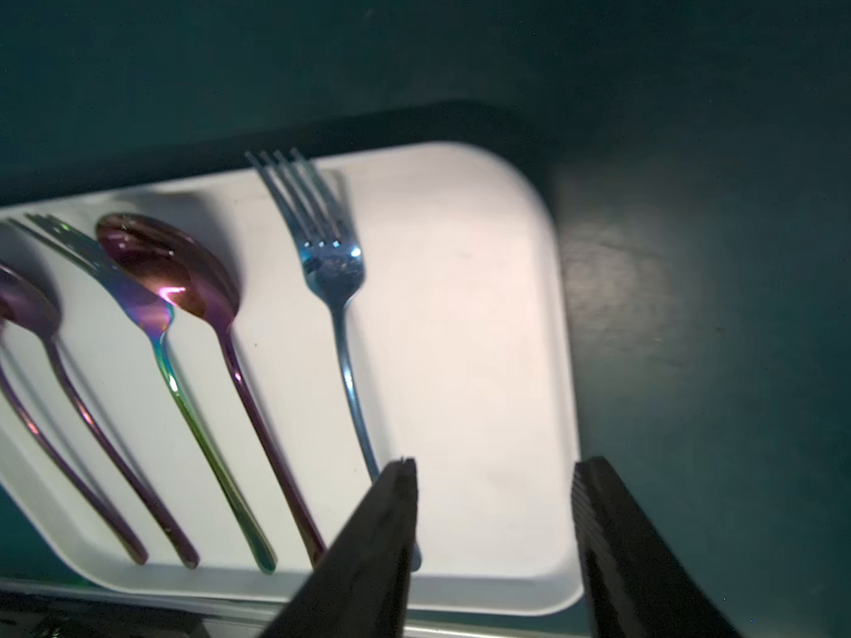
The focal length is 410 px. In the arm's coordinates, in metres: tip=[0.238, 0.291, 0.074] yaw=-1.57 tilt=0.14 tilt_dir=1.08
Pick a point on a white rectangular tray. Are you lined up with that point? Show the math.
White rectangular tray: at (456, 312)
Going straight down, the gripper lands at: (521, 340)
Error right in the image: about -0.025 m
Error up in the image: about 0.009 m
Image right, in the arm's axes = (cos(yaw), sin(yaw)) = (cos(-1.57), sin(-1.57)) = (0.001, -1.000)
Image up, in the arm's axes = (-sin(yaw), cos(yaw)) = (1.000, 0.001)
Move = error right * image right + error up * image up = -0.025 * (0.001, -1.000) + 0.009 * (1.000, 0.001) = (0.009, 0.025) m
New position = tip + move = (0.238, 0.291) + (0.009, 0.025) = (0.247, 0.316) m
Length of the move = sqrt(0.009^2 + 0.025^2) = 0.027 m
Lined up (within 0.02 m)? 0.027 >= 0.02, so no
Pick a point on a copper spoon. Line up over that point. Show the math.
Copper spoon: at (152, 248)
Going straight down, the gripper lands at: (521, 340)
Error right in the image: about -0.125 m
Error up in the image: about 0.034 m
Image right, in the arm's axes = (cos(yaw), sin(yaw)) = (cos(-1.57), sin(-1.57)) = (0.001, -1.000)
Image up, in the arm's axes = (-sin(yaw), cos(yaw)) = (1.000, 0.001)
Move = error right * image right + error up * image up = -0.125 * (0.001, -1.000) + 0.034 * (1.000, 0.001) = (0.034, 0.125) m
New position = tip + move = (0.238, 0.291) + (0.034, 0.125) = (0.272, 0.416) m
Length of the move = sqrt(0.034^2 + 0.125^2) = 0.130 m
Lined up to begin with (within 0.02 m)? 0.130 >= 0.02, so no
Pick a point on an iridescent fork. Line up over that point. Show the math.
Iridescent fork: at (78, 248)
Going straight down, the gripper lands at: (521, 340)
Error right in the image: about -0.173 m
Error up in the image: about 0.027 m
Image right, in the arm's axes = (cos(yaw), sin(yaw)) = (cos(-1.57), sin(-1.57)) = (0.001, -1.000)
Image up, in the arm's axes = (-sin(yaw), cos(yaw)) = (1.000, 0.001)
Move = error right * image right + error up * image up = -0.173 * (0.001, -1.000) + 0.027 * (1.000, 0.001) = (0.027, 0.173) m
New position = tip + move = (0.238, 0.291) + (0.027, 0.173) = (0.265, 0.464) m
Length of the move = sqrt(0.027^2 + 0.173^2) = 0.175 m
Lined up to begin with (within 0.02 m)? 0.175 >= 0.02, so no
